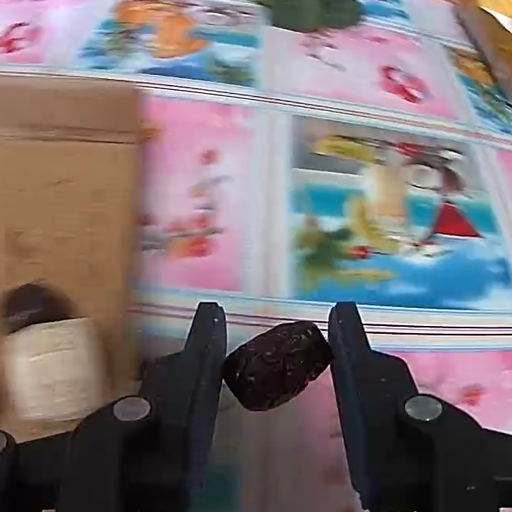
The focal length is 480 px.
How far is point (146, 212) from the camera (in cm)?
22.5
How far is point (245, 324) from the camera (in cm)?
19.5
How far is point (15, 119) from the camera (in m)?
0.23
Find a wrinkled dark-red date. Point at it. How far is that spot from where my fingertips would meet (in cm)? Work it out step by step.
Where the fingertips would meet: at (276, 316), depth ≈ 13.1 cm
Wrinkled dark-red date: at (276, 366), depth ≈ 11.1 cm
Forward = object depth - fingertip depth = 11.1 - 13.1 = -2.0 cm
Right of the fingertips ≈ 0.0 cm
Down from the fingertips ≈ 0.7 cm
Straight-line distance = sqrt(forward^2 + right^2 + down^2) = sqrt((-2.0)^2 + 0.0^2 + 0.7^2) = 2.1 cm
